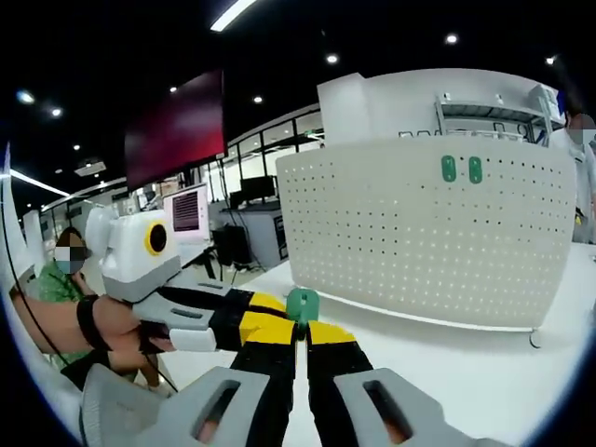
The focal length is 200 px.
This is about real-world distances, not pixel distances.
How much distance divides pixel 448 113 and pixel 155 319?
266.8cm

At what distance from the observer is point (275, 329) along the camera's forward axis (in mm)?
91

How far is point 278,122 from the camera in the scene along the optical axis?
156.85 inches

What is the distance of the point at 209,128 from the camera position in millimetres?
530

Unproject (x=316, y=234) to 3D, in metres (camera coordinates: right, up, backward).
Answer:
(0.036, -0.009, -0.471)

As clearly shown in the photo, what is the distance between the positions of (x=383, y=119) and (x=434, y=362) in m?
2.844

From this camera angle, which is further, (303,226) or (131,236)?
(303,226)

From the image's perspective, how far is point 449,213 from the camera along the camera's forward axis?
0.875 feet

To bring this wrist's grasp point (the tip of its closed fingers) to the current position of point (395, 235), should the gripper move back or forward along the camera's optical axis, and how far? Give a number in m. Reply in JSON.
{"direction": "forward", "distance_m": 0.218}

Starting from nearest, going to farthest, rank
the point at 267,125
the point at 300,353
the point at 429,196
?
the point at 429,196
the point at 300,353
the point at 267,125

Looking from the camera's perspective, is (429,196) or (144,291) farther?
(429,196)

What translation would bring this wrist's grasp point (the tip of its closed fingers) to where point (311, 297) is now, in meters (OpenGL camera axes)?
(-0.004, 0.007, -0.010)

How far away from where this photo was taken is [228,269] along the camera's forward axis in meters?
2.587

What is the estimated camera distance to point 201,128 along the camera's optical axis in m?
0.533

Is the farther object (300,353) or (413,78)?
(413,78)

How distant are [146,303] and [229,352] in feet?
0.988

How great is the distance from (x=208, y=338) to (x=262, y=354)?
2.43 inches

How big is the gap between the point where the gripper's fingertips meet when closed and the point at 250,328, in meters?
0.047

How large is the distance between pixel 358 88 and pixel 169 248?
2.917m

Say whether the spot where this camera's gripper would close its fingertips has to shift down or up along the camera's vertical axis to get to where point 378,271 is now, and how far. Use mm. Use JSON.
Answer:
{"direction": "down", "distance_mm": 32}

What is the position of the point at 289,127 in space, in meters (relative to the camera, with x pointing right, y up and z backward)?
(-0.260, 2.236, -3.846)

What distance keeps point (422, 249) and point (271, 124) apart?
4.649 meters

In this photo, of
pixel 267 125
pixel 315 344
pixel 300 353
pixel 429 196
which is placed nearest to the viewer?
pixel 315 344

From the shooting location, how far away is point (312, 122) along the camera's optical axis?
3.461 meters

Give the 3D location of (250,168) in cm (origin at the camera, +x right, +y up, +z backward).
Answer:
(-134.6, 167.2, -498.4)

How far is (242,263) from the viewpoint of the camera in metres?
2.568

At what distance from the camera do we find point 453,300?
11.29 inches
